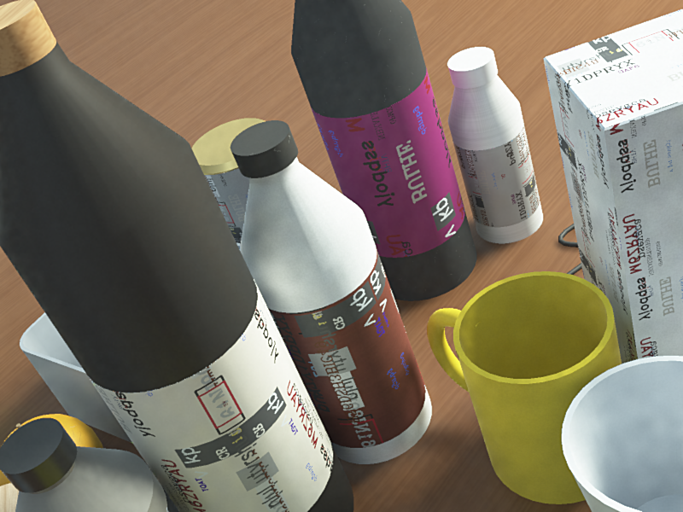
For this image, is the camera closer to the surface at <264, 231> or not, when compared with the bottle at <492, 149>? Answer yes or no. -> yes
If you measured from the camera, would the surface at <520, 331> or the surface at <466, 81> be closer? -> surface at <520, 331>
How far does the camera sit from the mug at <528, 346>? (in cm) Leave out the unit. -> 49.5
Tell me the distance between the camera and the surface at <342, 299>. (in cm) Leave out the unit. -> 44.8
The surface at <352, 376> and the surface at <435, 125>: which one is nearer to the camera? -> surface at <352, 376>
